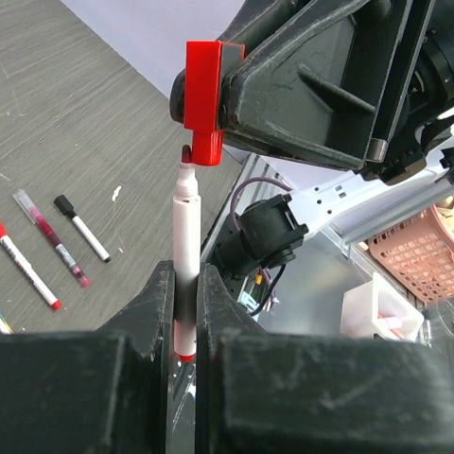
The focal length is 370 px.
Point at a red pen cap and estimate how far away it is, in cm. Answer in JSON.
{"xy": [204, 95], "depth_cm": 9.9}
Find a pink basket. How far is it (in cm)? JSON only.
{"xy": [434, 250], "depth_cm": 78.2}
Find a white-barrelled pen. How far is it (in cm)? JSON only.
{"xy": [186, 228], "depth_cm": 12.4}
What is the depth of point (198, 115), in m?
0.10
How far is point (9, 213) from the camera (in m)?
0.43
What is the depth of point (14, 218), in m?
0.43
